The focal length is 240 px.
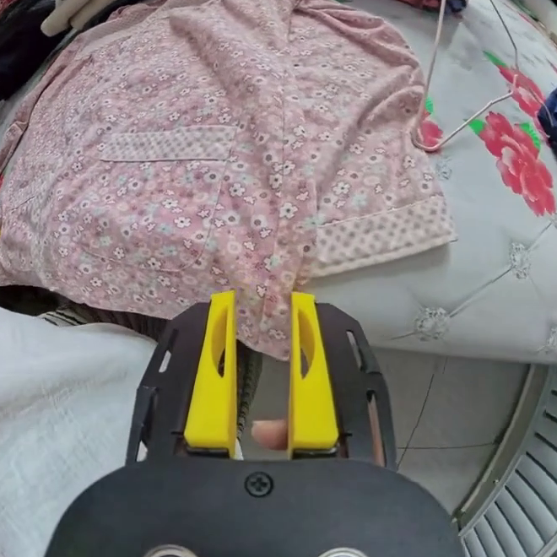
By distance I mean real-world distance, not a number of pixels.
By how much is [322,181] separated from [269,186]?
0.120ft

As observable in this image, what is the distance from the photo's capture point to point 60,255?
17.5 cm

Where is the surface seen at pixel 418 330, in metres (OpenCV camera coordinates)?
(0.107, 0.036, 0.161)

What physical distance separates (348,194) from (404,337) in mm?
112

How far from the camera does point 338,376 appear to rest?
0.074 metres

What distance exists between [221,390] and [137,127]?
25.1 cm

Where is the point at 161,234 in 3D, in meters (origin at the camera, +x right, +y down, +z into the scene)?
(-0.087, -0.035, 0.163)

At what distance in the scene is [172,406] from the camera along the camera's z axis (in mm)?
60

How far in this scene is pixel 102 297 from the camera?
0.587 feet

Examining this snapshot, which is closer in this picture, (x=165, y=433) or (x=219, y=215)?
(x=165, y=433)

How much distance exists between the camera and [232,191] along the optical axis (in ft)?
0.540

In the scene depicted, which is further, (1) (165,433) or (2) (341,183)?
(2) (341,183)

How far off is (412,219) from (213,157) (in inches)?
5.97

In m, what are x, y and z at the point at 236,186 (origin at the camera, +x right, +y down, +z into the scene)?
(-0.029, -0.067, 0.165)

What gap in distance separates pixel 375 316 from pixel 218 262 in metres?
0.118

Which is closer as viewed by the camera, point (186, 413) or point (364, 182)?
point (186, 413)

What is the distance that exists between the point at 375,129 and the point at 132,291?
24.1 cm

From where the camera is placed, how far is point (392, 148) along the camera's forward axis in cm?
16.0

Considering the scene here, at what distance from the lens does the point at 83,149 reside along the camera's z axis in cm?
19.0

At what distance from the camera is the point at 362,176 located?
0.520 feet

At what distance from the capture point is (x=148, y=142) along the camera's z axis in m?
0.180
